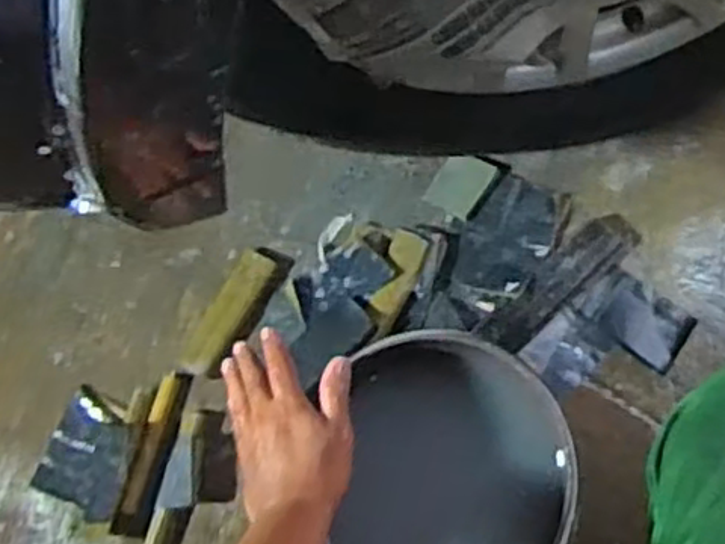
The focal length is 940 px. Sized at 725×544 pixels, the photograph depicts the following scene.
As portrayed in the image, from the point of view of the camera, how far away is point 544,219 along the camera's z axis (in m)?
1.047

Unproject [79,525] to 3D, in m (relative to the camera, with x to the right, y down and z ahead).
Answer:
(-0.296, 0.269, 1.069)

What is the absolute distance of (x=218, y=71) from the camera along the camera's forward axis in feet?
1.551

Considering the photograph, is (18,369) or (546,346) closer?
(546,346)

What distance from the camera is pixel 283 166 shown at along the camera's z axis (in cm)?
117.0

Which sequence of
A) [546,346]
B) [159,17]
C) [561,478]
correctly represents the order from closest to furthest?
[159,17], [561,478], [546,346]

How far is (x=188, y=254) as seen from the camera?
1113mm

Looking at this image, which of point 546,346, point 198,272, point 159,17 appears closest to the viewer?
point 159,17

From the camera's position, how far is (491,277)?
1.029m

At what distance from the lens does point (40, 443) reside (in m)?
1.093

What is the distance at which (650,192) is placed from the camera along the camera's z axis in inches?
40.85

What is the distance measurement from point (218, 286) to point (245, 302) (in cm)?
3.9

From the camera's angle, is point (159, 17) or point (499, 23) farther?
point (499, 23)

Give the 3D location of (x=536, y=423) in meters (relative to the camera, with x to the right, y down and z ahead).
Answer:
(0.144, 0.125, 0.764)

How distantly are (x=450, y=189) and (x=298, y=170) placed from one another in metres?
0.199

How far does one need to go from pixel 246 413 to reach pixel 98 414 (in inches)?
14.01

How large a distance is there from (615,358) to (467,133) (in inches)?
11.72

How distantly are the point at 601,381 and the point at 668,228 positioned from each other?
190 mm

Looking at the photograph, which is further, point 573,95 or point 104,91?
point 573,95

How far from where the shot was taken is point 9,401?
1114mm

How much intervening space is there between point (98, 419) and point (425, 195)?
17.01 inches

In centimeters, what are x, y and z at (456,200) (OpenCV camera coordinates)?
(10.9, -8.2, 107.1)

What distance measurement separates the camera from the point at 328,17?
28.81 inches
